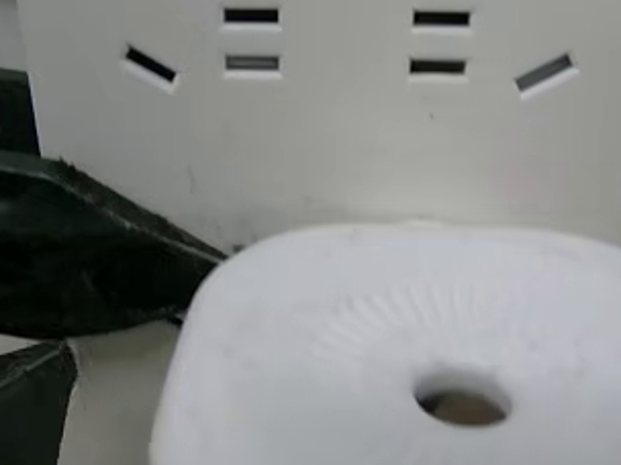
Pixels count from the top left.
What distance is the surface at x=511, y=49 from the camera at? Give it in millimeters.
93 mm
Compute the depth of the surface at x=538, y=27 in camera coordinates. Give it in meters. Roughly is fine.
0.09 m
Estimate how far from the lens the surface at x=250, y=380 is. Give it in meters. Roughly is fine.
0.07 m
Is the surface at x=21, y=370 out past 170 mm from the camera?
No
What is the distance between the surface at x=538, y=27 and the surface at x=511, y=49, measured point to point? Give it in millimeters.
4 mm
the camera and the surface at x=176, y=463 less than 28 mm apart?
No
